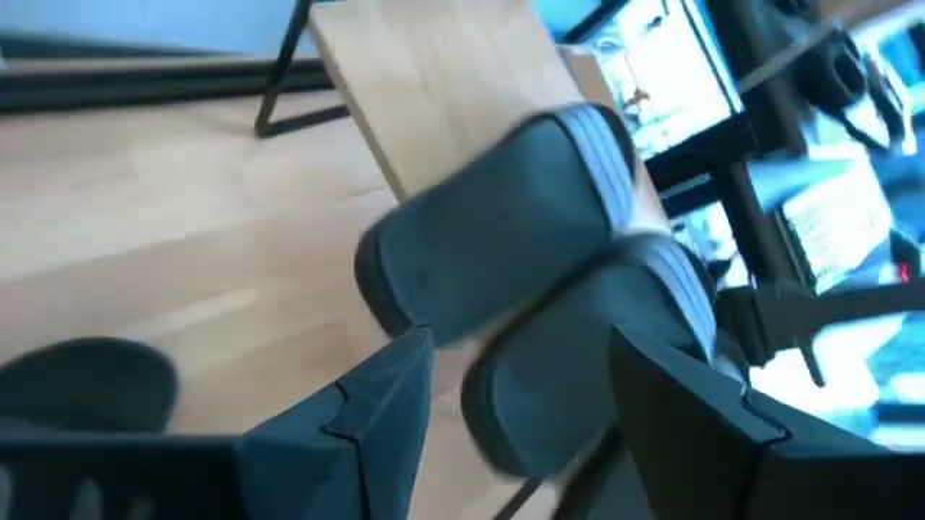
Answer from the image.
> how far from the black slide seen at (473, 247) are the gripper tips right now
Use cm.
14 centimetres
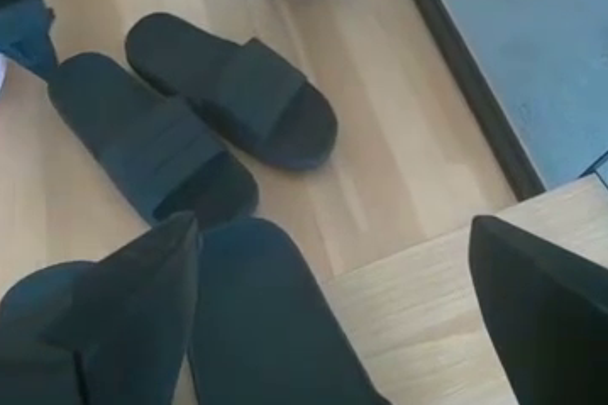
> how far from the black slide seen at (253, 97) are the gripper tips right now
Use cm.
41 centimetres
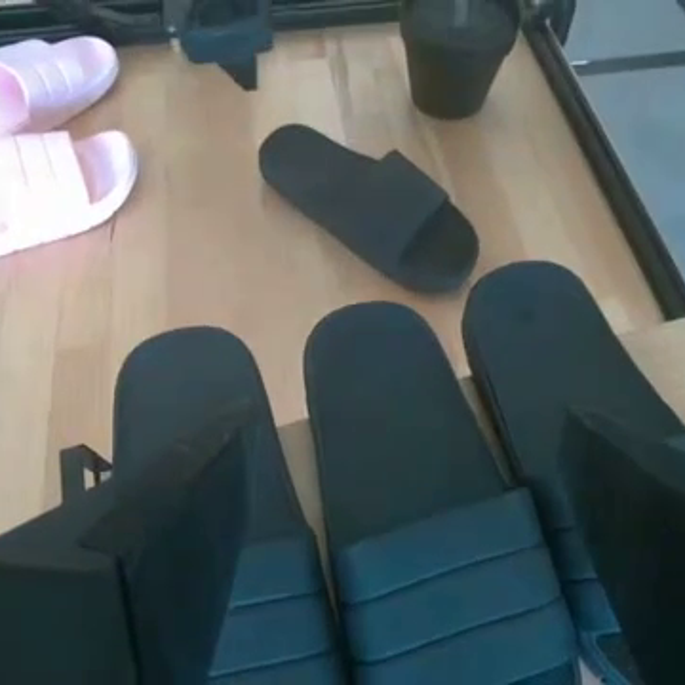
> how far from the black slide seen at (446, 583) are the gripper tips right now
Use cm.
12 centimetres
